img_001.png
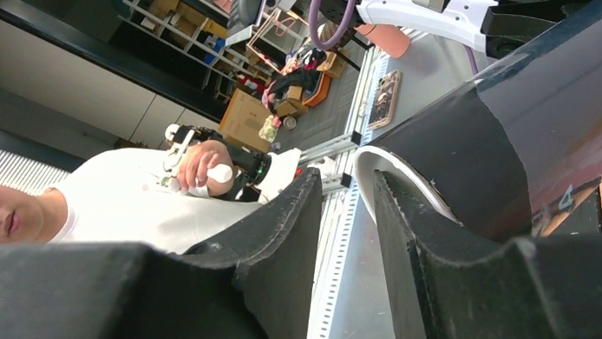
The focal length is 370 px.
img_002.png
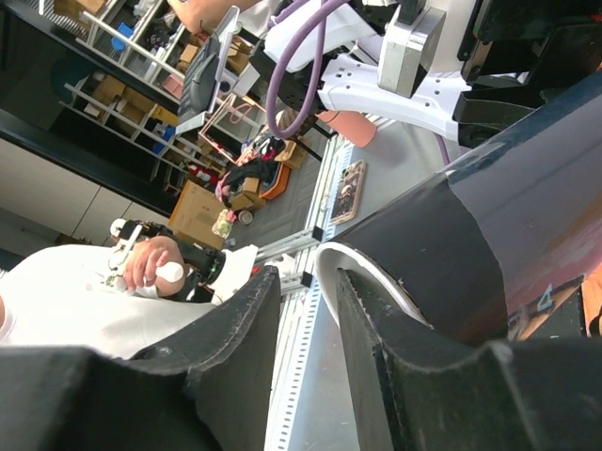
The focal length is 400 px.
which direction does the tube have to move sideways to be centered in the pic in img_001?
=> Left
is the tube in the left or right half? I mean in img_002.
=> Right
